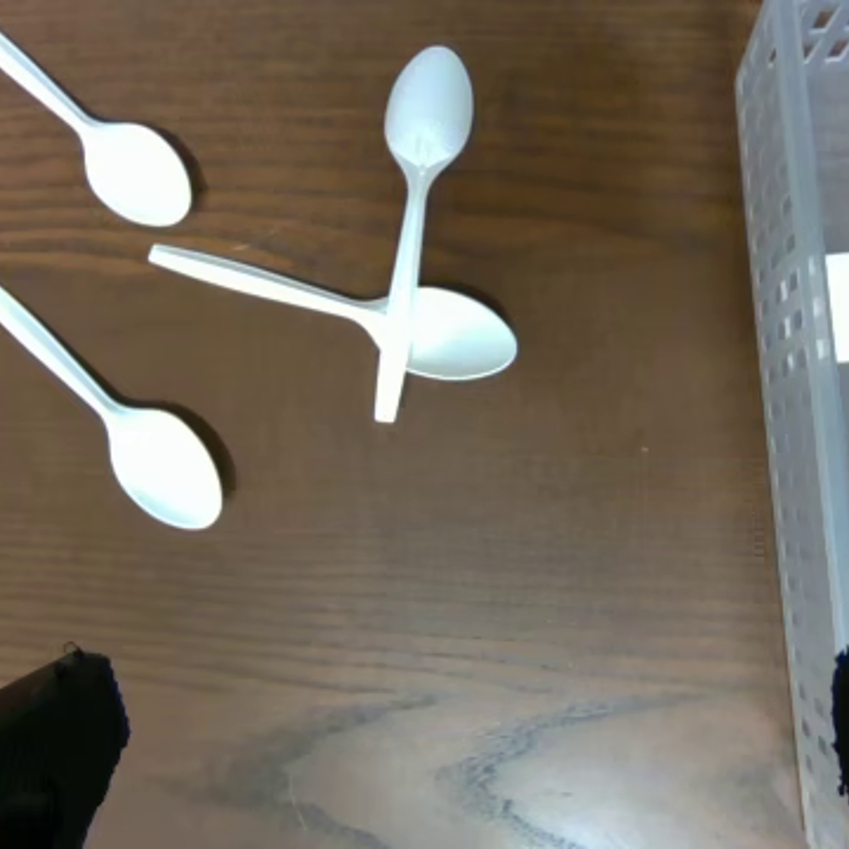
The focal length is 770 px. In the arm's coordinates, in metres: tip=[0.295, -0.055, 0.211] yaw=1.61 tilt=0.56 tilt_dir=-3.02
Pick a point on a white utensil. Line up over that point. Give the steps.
White utensil: pixel (161, 458)
Going straight down, the gripper lands at: (491, 563)
Offset right in the picture ≈ -0.137 m
Offset up in the picture ≈ 0.041 m
Picture right, in the arm's axes = (cos(yaw), sin(yaw)) = (cos(1.61), sin(1.61)) = (-0.039, 0.999)
Picture up, in the arm's axes = (-sin(yaw), cos(yaw)) = (-0.999, -0.039)
Move = offset right × picture right + offset up × picture up = -0.137 × (-0.039, 0.999) + 0.041 × (-0.999, -0.039) = (-0.036, -0.138) m
Goal = tip + move = (0.295, -0.055) + (-0.036, -0.138) = (0.259, -0.193) m
Distance to move = √((-0.036)² + (-0.138)²) = 0.143 m
Lined up to begin with (within 0.02 m)? 0.143 ≥ 0.02, so no
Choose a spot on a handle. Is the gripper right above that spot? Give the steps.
Handle: pixel (20, 321)
Going straight down, the gripper lands at: (491, 563)
Offset right in the picture ≈ -0.209 m
Offset up in the picture ≈ 0.101 m
Picture right, in the arm's axes = (cos(yaw), sin(yaw)) = (cos(1.61), sin(1.61)) = (-0.039, 0.999)
Picture up, in the arm's axes = (-sin(yaw), cos(yaw)) = (-0.999, -0.039)
Move = offset right × picture right + offset up × picture up = -0.209 × (-0.039, 0.999) + 0.101 × (-0.999, -0.039) = (-0.093, -0.213) m
Goal = tip + move = (0.295, -0.055) + (-0.093, -0.213) = (0.202, -0.268) m
Distance to move = √((-0.093)² + (-0.213)²) = 0.232 m
Lined up (within 0.02 m)? 0.232 ≥ 0.02, so no
